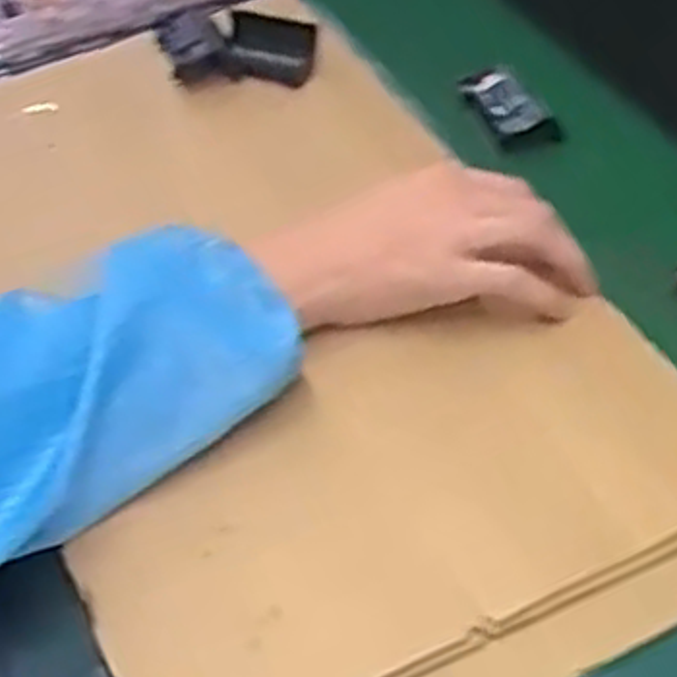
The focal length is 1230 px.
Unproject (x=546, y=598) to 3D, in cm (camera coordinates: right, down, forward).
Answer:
(8.6, 10.8, 52.3)

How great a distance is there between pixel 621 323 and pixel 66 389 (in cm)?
27.5

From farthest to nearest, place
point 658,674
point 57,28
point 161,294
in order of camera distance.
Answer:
point 57,28 → point 161,294 → point 658,674

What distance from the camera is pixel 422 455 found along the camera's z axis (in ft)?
1.886

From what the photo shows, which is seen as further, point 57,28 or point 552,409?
point 57,28

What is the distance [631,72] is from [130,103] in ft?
2.784

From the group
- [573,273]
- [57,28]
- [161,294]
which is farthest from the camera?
[57,28]

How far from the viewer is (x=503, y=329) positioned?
630mm

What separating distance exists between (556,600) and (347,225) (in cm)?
21.9

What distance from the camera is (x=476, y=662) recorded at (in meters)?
0.508

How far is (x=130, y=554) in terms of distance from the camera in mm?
549

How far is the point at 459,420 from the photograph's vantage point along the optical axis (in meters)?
0.589

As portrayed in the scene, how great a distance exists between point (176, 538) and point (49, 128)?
364mm

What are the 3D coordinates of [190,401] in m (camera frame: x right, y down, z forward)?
(-0.068, 0.029, 0.563)

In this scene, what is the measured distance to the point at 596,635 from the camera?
515 millimetres

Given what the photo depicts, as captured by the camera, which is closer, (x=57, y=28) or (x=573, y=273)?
(x=573, y=273)

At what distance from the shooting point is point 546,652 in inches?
20.13

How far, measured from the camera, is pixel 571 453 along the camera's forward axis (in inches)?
22.37

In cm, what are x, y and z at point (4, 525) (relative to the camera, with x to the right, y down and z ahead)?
(-14.0, 7.8, 51.6)

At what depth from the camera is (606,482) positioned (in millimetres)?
556

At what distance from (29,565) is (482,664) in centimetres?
19.9

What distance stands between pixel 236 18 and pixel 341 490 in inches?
16.74

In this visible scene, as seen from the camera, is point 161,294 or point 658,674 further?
point 161,294
